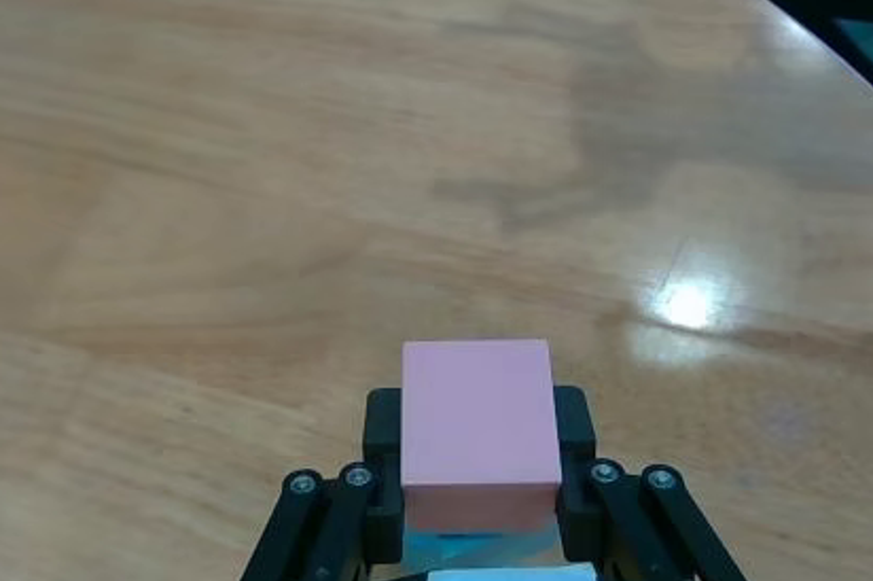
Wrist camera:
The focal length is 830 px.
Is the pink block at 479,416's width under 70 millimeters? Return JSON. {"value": true}
